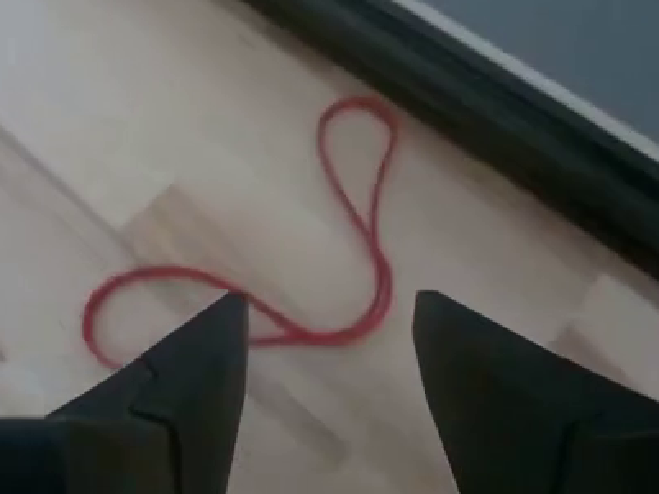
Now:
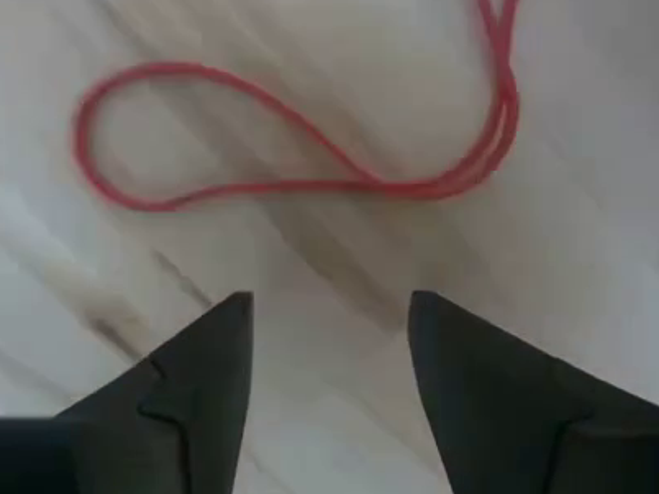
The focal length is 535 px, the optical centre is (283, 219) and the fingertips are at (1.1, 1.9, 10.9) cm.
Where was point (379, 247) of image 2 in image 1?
[314, 387]
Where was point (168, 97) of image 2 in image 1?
[153, 289]
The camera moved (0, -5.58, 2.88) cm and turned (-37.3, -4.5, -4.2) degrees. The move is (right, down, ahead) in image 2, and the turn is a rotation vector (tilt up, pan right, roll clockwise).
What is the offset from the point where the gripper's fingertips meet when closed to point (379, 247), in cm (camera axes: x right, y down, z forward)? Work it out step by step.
Match in image 1: (314, 387)
Lens distortion: small
Without the rotation = (314, 387) rotated by (37.3, 4.5, 4.2) degrees = (359, 29)
Disparity in y = 29 - 247 = -218 px
Pixels from centre = 29 - 219 = -190 px
Depth = (focal length * move down - pixels from centre * move ahead) / disparity = (535 * (-5.58) - (-190) * 2.88) / (-218) = (-2985.3 - (-547.2)) / (-218) = -2438.1 / (-218) = 11.2 cm
Right of the camera = (x - centre x) * depth / focal length = (379 - 283) * 11.2 / 535 = 2.0 cm
Down from the camera = (y - centre y) * depth / focal length = (247 - 219) * 11.2 / 535 = 0.6 cm
Offset = (right, down, depth) - fingertips = (2.0, 0.6, 11.2) - (1.1, 1.9, 10.9) = (0.9, -1.3, 0.3) cm
Between the fingers? maybe
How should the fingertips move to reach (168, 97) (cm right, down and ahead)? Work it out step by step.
Match in image 1: (153, 289)
Lens distortion: small
Without the rotation = (153, 289) rotated by (37.3, 4.5, 4.2) degrees = (191, -96)
Disparity in y = -96 - 97 = -193 px
Pixels from centre = -96 - 219 = -315 px
Depth = (focal length * move down - pixels from centre * move ahead) / disparity = (535 * (-5.58) - (-315) * 2.88) / (-193) = (-2985.3 - (-907.2)) / (-193) = -2078.1 / (-193) = 10.8 cm
Right of the camera = (x - centre x) * depth / focal length = (168 - 283) * 10.8 / 535 = -2.3 cm
Down from the camera = (y - centre y) * depth / focal length = (97 - 219) * 10.8 / 535 = -2.5 cm
Offset = (right, down, depth) - fingertips = (-2.3, -2.5, 10.8) - (1.1, 1.9, 10.9) = (-3.4, -4.4, -0.1) cm
Between the fingers? no
